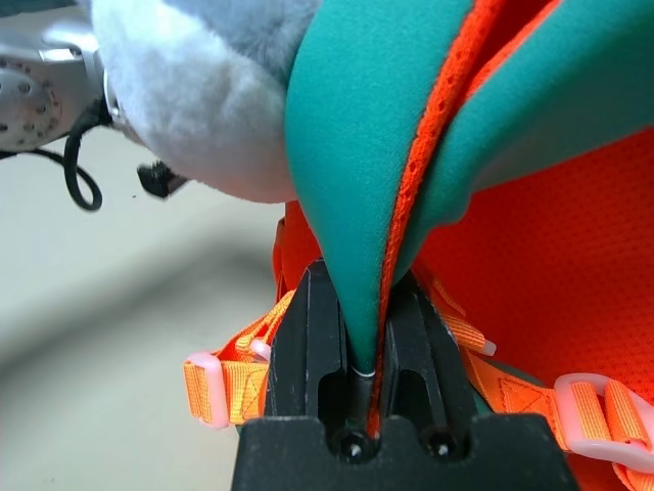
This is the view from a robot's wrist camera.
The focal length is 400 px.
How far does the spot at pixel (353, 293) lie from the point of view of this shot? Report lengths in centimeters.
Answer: It's 9.1 cm away.
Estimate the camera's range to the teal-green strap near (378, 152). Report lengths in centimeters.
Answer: Looks like 7.8 cm.
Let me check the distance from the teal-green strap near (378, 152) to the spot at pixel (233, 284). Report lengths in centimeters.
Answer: I'd say 27.7 cm.
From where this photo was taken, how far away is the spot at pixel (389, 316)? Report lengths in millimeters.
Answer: Estimated at 93 mm.
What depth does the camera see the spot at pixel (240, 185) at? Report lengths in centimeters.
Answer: Depth: 13.4 cm.
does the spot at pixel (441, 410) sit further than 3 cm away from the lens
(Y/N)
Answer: Y
